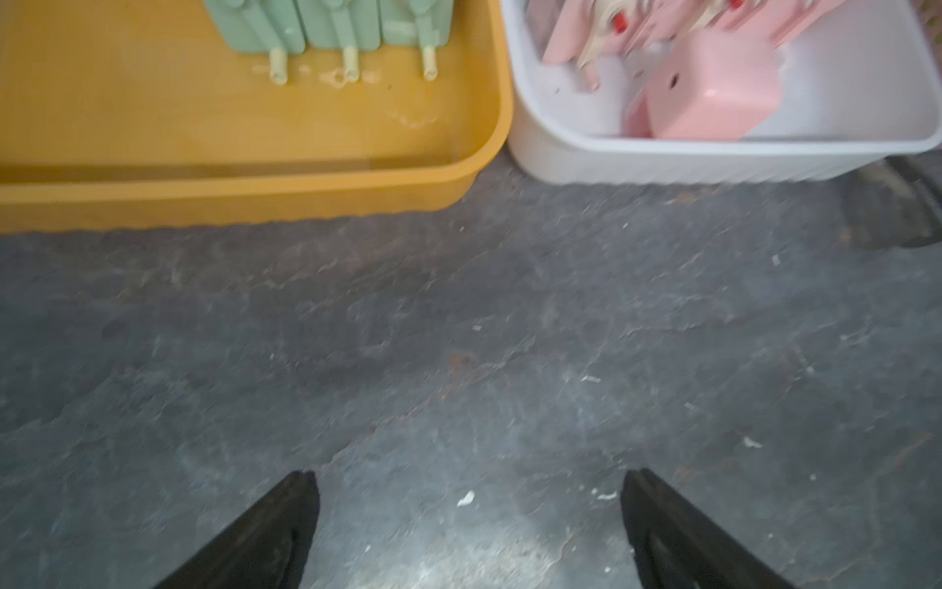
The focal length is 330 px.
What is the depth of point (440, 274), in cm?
24.2
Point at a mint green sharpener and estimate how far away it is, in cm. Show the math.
Pixel: (417, 21)
Edges: (383, 40), (448, 40)
Apparent size = 448 - 383 = 65 px
Physical size ≈ 5.0 cm
Depth = focal length · physical size / apparent size = 330 · 5.0 / 65 = 25.4 cm
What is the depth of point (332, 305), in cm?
22.6
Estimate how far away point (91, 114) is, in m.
0.222
